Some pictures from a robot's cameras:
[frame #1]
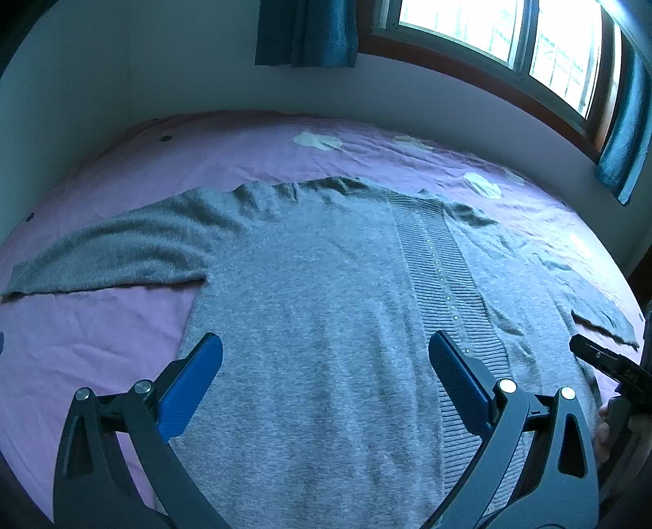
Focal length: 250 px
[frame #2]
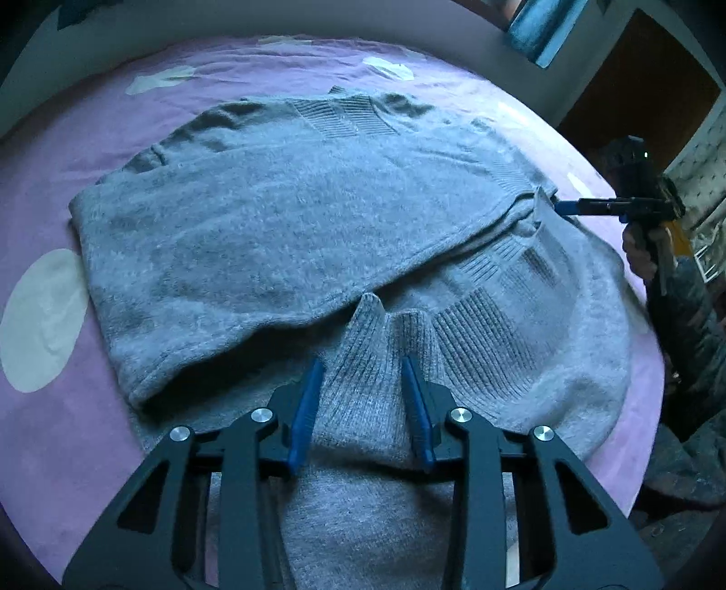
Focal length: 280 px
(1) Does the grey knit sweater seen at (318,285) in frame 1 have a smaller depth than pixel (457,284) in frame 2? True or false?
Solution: false
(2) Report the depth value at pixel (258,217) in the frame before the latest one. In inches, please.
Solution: 11.8in
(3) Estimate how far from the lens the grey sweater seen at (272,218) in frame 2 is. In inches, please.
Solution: 5.7in
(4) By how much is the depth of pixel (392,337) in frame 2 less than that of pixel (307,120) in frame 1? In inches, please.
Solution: 17.6in
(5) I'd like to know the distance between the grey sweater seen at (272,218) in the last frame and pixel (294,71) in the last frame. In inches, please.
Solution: 12.3in
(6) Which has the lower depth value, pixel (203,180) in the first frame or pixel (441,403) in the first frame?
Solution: pixel (441,403) in the first frame
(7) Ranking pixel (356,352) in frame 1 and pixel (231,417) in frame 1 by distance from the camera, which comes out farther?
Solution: pixel (356,352) in frame 1
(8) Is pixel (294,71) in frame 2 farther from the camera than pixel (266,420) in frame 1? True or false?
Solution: true
